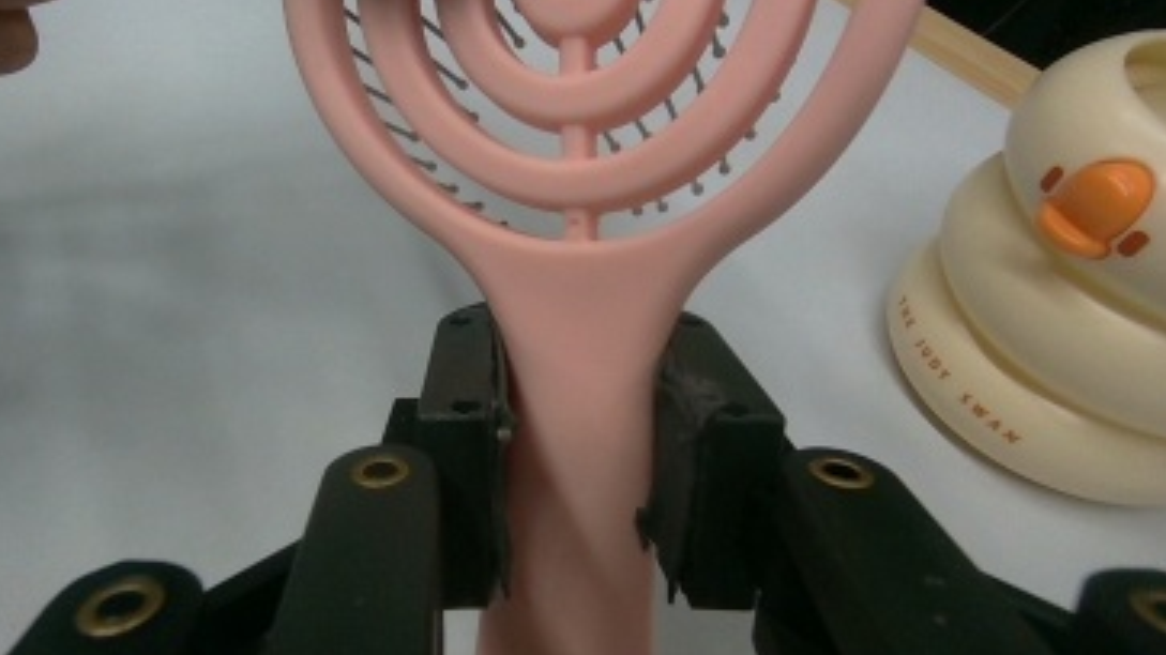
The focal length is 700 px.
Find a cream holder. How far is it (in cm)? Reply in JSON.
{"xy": [1039, 296], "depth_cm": 17.0}
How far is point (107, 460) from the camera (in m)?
0.192
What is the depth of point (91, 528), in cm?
18.0
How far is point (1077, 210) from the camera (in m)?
0.154
